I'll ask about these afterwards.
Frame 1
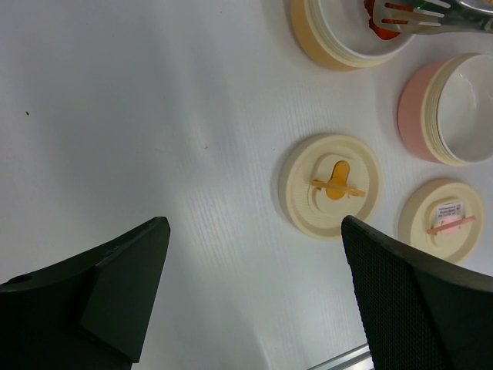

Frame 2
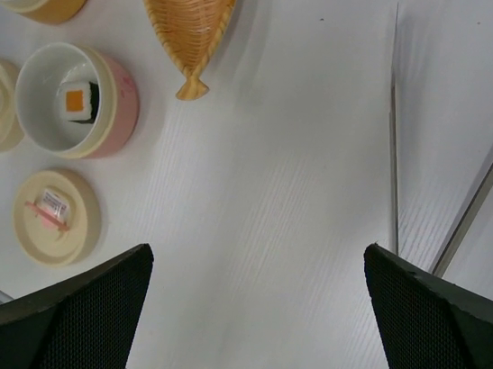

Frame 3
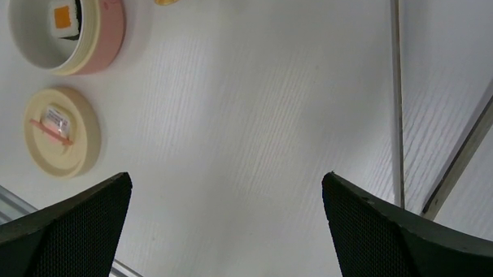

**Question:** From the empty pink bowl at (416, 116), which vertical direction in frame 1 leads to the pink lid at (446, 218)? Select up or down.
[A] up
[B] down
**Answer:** B

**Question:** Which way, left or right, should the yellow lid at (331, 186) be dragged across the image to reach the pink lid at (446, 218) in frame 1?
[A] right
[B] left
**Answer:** A

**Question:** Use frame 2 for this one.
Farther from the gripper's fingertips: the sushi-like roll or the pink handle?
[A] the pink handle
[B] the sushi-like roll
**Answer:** A

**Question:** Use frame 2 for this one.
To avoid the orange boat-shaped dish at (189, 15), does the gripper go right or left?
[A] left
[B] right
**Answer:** B

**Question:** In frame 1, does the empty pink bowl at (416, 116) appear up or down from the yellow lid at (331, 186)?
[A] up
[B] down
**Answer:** A

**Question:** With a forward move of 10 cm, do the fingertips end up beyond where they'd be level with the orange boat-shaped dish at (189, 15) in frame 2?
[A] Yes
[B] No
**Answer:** B

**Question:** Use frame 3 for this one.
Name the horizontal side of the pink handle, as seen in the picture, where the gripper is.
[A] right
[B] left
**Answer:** A

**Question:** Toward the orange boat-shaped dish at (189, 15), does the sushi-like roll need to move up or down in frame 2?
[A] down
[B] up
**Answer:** B

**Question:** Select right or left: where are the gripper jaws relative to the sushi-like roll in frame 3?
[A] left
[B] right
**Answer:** B

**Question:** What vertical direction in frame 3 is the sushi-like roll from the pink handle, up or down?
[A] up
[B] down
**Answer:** A

